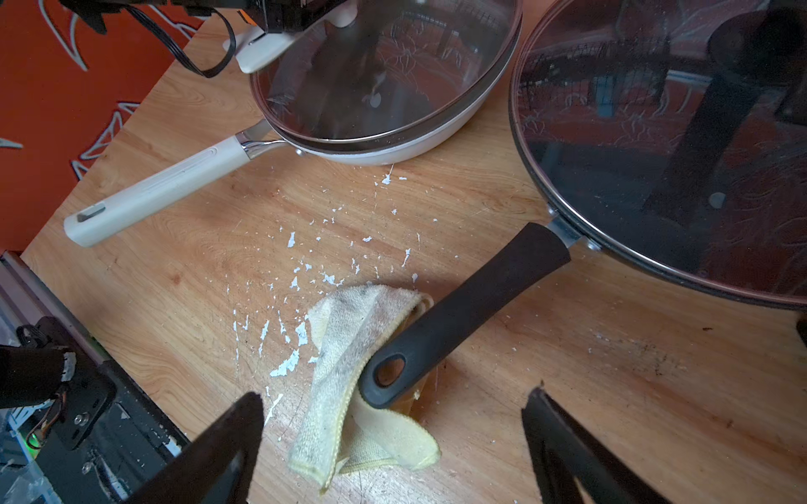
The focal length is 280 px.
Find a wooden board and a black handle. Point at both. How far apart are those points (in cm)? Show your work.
Wooden board: pixel (676, 370), depth ≈ 22.7 cm
Black handle: pixel (534, 254), depth ≈ 19.1 cm
Difference in the image plane ≈ 15.9 cm
Depth difference = 22.7 − 19.1 = 3.6 cm
Distance = √(difference in the image plane² + depth difference²) = √(15.9² + 3.6²) = 16.3 cm
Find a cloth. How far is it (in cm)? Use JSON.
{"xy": [346, 317], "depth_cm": 26.7}
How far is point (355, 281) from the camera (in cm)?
32.1
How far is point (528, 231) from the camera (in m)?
0.203
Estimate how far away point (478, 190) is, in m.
0.322
